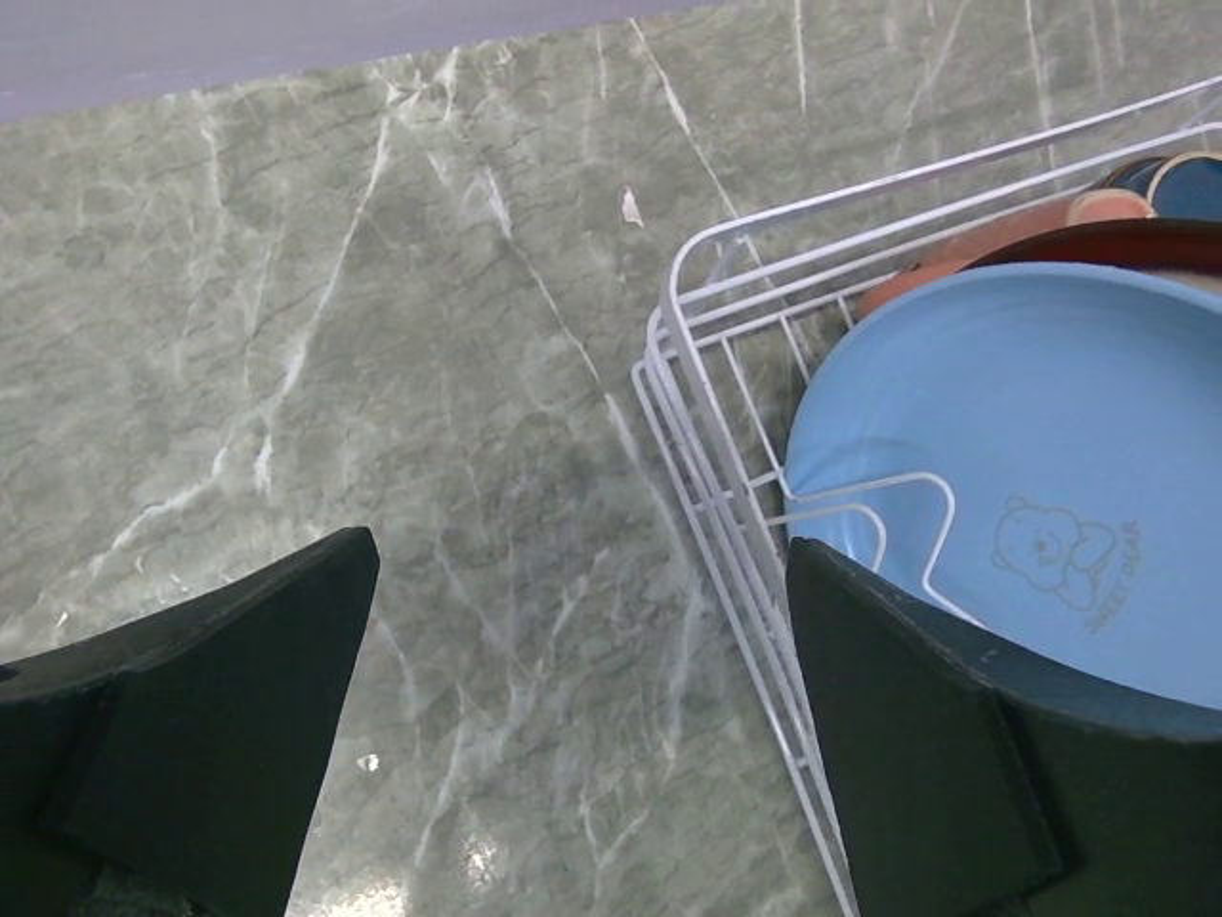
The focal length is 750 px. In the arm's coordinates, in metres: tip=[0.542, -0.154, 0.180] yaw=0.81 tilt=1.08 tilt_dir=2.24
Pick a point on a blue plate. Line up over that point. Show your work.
Blue plate: pixel (1054, 390)
Where the gripper would land: (497, 576)
Error right in the picture ≈ 0.159 m
Error up in the picture ≈ 0.056 m
Picture right, in the arm's axes = (cos(yaw), sin(yaw)) = (cos(0.81), sin(0.81)) = (0.689, 0.724)
Picture up, in the arm's axes = (-sin(yaw), cos(yaw)) = (-0.724, 0.689)
Move = error right · picture right + error up · picture up = 0.159 · (0.689, 0.724) + 0.056 · (-0.724, 0.689) = (0.069, 0.154) m
New position = tip + move = (0.542, -0.154) + (0.069, 0.154) = (0.611, 0.000) m
Length of the move = √(0.069² + 0.154²) = 0.169 m
Lined up already (within 0.02 m)? 0.169 ≥ 0.02, so no
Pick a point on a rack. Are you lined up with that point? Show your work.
Rack: pixel (739, 335)
Where the gripper would land: (497, 576)
Error right in the picture ≈ 0.105 m
Error up in the picture ≈ 0.110 m
Picture right, in the arm's axes = (cos(yaw), sin(yaw)) = (cos(0.81), sin(0.81)) = (0.689, 0.724)
Picture up, in the arm's axes = (-sin(yaw), cos(yaw)) = (-0.724, 0.689)
Move = error right · picture right + error up · picture up = 0.105 · (0.689, 0.724) + 0.110 · (-0.724, 0.689) = (-0.007, 0.152) m
New position = tip + move = (0.542, -0.154) + (-0.007, 0.152) = (0.535, -0.002) m
Length of the move = √((-0.007)² + 0.152²) = 0.152 m
Lined up (within 0.02 m)? 0.152 ≥ 0.02, so no
